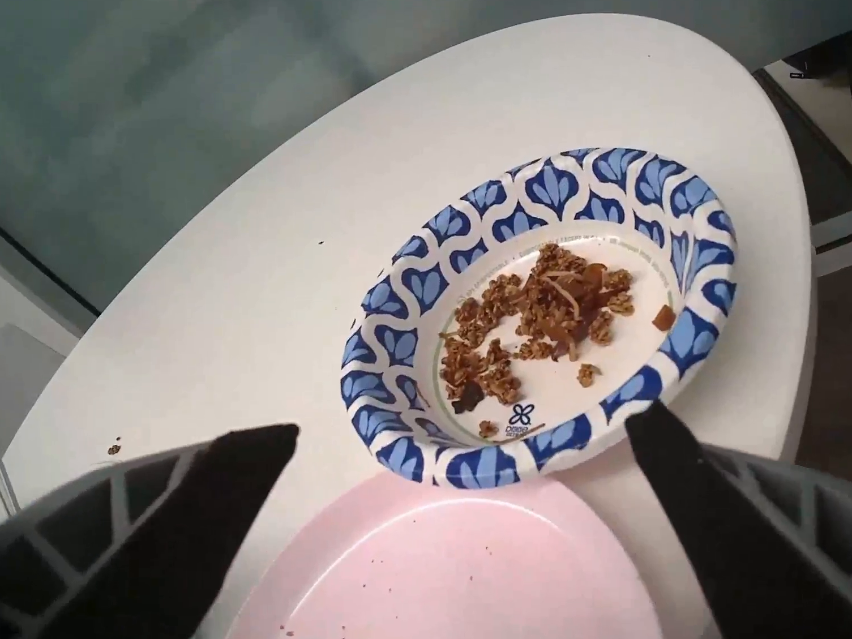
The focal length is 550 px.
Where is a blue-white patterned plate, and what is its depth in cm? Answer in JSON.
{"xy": [626, 208], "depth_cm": 25.9}
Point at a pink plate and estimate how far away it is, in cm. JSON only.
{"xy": [475, 637], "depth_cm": 18.0}
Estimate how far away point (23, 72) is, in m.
0.90
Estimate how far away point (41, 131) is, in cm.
97.3
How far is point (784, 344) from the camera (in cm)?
19.5
